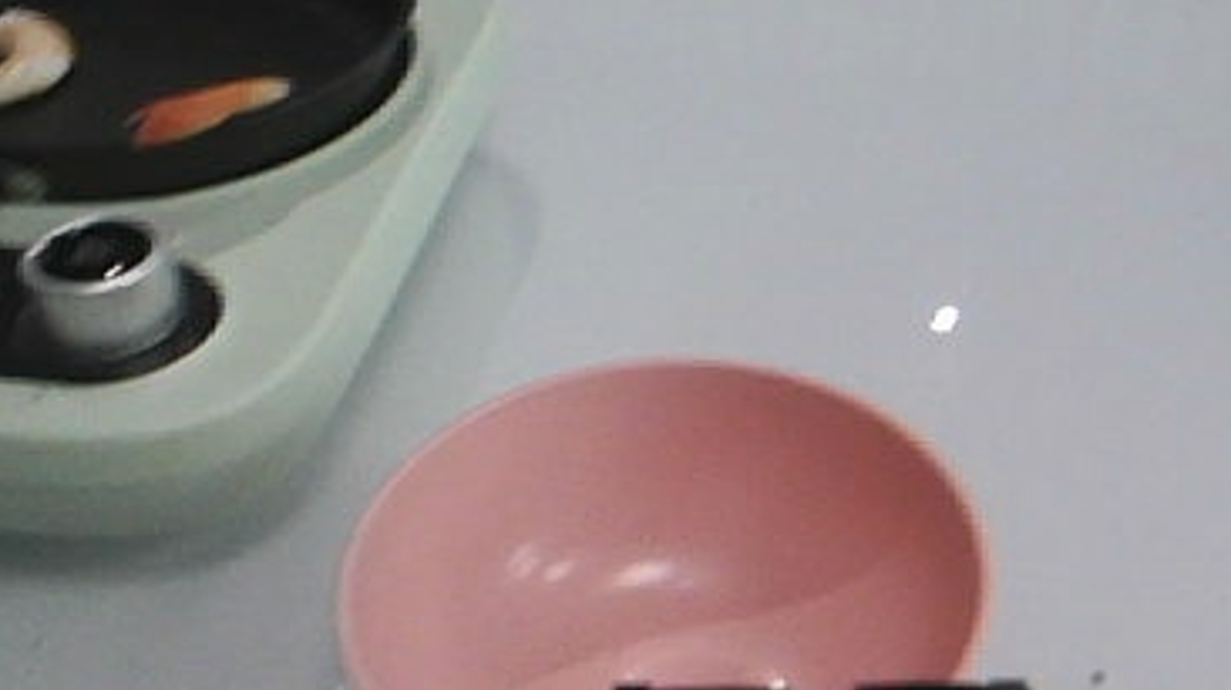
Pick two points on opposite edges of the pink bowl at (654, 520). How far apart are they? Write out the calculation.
Physical size ~ 13.5 cm
Edge pixels: (341, 640), (975, 517)
Size in pixels = sqrt((975 - 341)**2 + (640 - 517)**2) = 646 px
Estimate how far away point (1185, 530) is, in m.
0.44
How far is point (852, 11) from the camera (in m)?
0.68
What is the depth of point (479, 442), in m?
0.38
